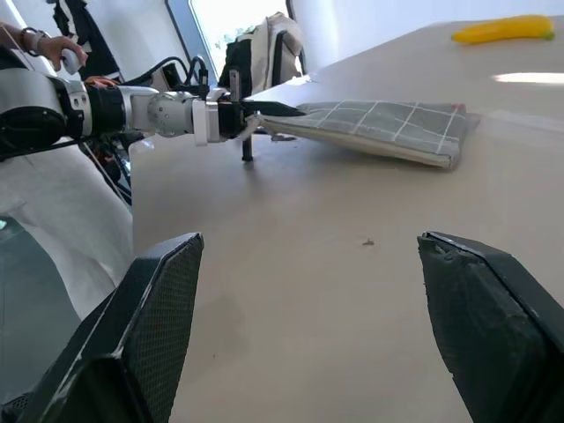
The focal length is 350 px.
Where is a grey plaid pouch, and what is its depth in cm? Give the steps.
Location: (424, 132)
Edge pixels: (268, 130), (465, 136)
Size in the image = sqrt((465 - 268)^2 + (136 - 130)^2) = 197 px
True size ≈ 20.9 cm
Depth = focal length * true size / size in the image = 350 * 20.9 / 197 = 37.1 cm
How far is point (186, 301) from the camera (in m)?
0.085
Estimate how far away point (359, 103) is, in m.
0.406
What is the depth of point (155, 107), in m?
0.404
